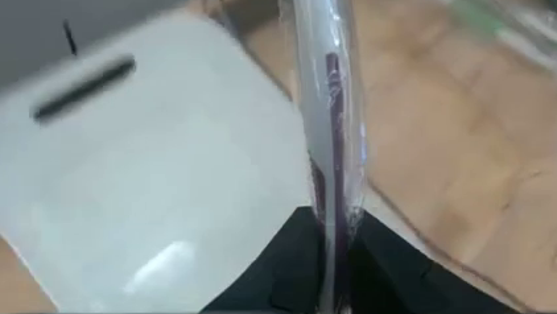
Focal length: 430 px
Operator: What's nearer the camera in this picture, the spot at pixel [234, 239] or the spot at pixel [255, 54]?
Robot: The spot at pixel [234, 239]
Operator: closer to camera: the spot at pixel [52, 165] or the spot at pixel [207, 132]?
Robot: The spot at pixel [52, 165]
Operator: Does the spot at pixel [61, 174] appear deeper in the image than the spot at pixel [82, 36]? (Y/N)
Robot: N
